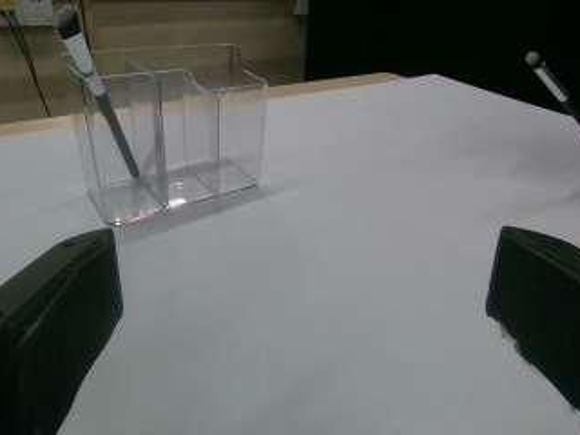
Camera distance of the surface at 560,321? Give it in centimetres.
7.0 centimetres
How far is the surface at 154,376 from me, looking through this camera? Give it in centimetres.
17.8 centimetres
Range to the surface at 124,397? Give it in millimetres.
167 millimetres
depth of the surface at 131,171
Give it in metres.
0.248 metres
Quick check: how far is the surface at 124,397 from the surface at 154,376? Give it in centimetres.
1.6 centimetres
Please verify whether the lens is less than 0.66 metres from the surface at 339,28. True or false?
False
